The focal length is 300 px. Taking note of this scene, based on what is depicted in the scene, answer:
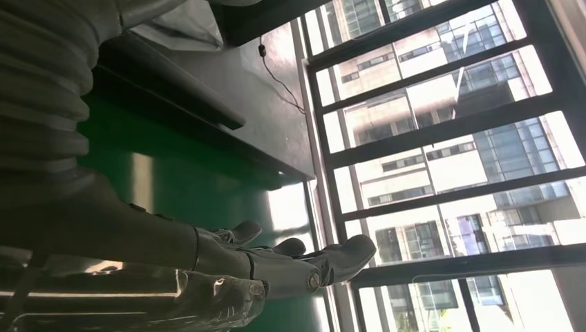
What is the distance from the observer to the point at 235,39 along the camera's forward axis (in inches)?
19.15

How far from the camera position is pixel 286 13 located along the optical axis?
1.479ft

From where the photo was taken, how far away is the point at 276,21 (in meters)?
0.46
